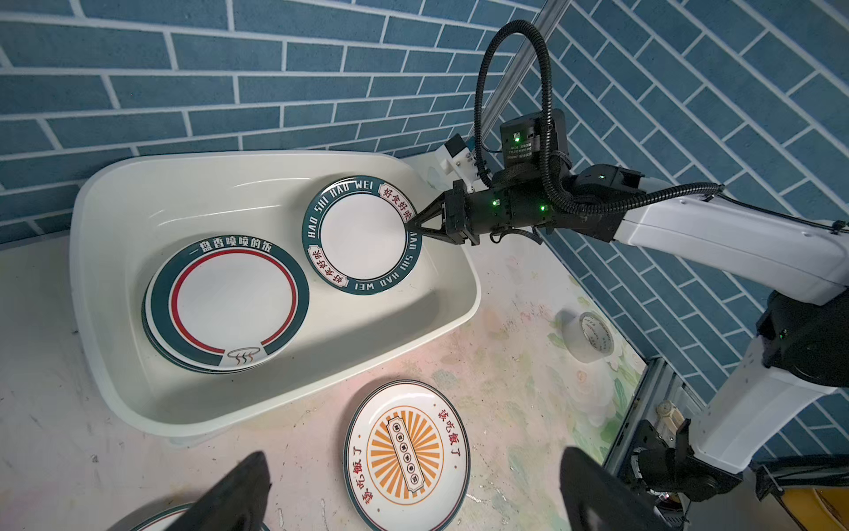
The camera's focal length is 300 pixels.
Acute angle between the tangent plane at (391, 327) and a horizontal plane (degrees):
1 degree
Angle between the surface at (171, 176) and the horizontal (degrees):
80 degrees
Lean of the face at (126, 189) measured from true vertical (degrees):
18 degrees
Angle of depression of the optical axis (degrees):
47 degrees
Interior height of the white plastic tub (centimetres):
8.9cm
